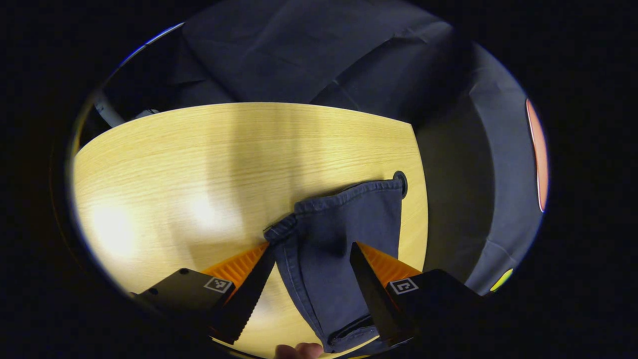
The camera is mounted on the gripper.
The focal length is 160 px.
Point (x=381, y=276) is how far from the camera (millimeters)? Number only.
81

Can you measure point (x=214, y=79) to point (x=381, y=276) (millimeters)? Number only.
820

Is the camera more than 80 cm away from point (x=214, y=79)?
nope

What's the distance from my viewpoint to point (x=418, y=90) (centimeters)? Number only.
28.0

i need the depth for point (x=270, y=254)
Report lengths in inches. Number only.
5.2

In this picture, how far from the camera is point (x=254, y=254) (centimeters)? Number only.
11.5

